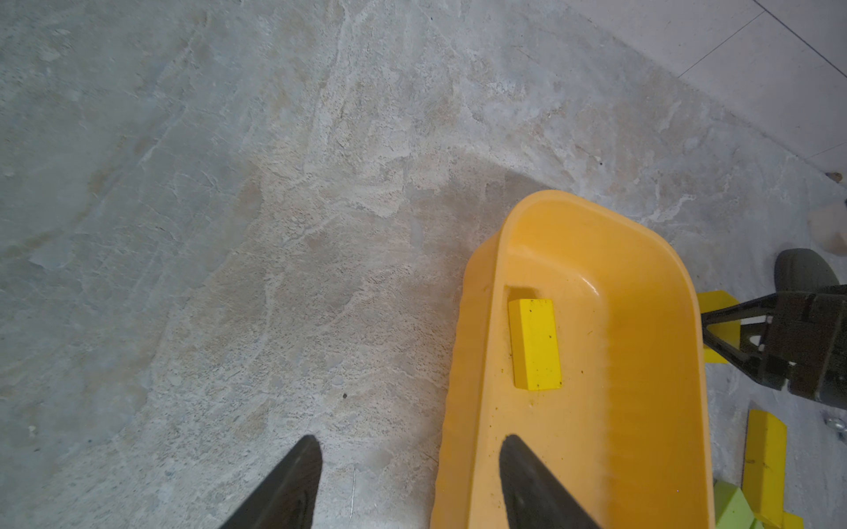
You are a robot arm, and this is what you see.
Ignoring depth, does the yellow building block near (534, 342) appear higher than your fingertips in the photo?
Yes.
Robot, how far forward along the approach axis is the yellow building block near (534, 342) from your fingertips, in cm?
10.4 cm.
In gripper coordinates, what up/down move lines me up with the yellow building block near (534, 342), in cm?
4.5 cm down.
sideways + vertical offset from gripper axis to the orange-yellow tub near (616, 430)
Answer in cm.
15.3 cm right and 10.9 cm down.
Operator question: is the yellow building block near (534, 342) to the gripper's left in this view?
No.
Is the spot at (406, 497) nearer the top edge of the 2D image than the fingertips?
No.
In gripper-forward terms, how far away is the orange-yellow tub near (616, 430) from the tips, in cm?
8.7 cm.
